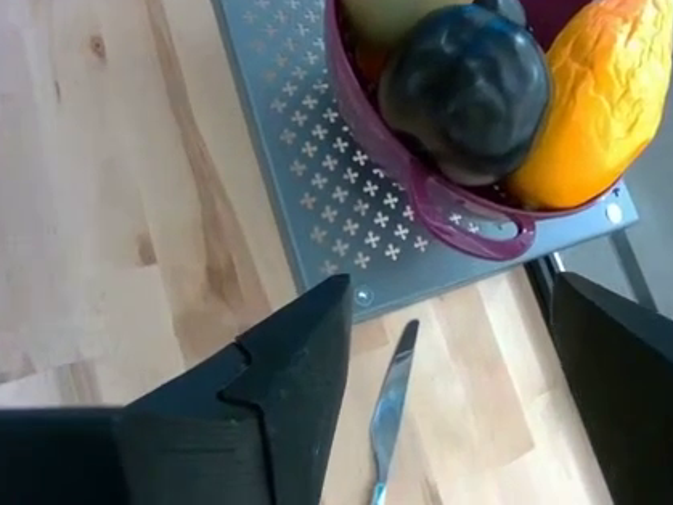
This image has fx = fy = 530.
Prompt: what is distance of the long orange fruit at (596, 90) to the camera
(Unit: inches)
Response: The camera is 7 inches from the long orange fruit at (596, 90).

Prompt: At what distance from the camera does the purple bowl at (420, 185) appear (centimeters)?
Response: It's 17 centimeters away.

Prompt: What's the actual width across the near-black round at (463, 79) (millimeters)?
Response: It's about 50 millimeters across.

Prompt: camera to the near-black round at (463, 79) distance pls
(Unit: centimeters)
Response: About 15 centimeters from the camera.

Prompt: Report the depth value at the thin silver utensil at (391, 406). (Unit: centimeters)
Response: It's roughly 36 centimeters from the lens.

